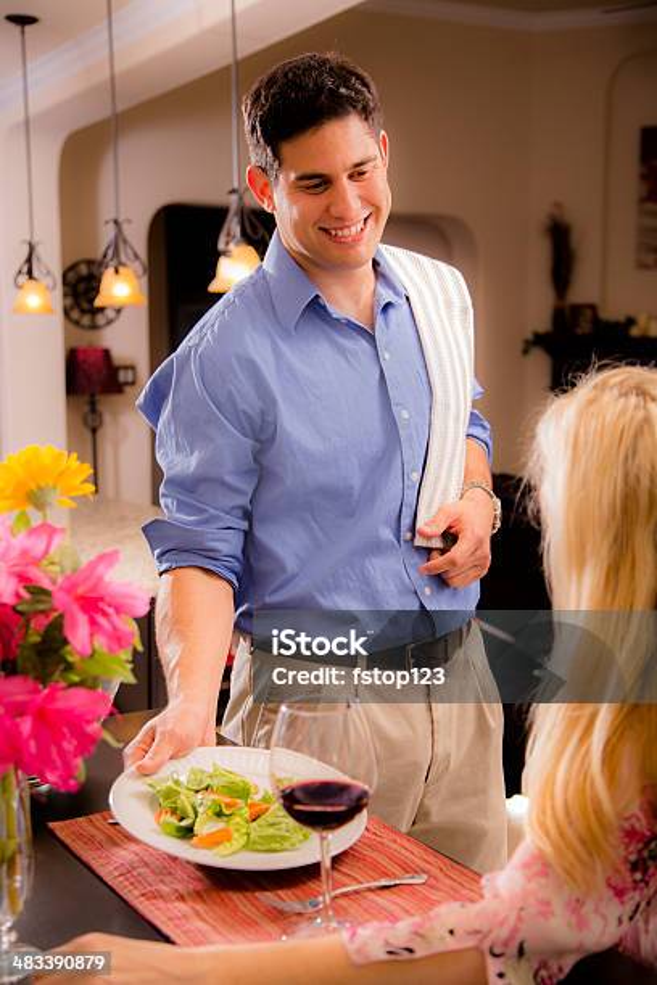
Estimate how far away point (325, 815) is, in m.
0.980
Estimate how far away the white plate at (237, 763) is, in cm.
120.5
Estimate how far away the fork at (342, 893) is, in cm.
110.8
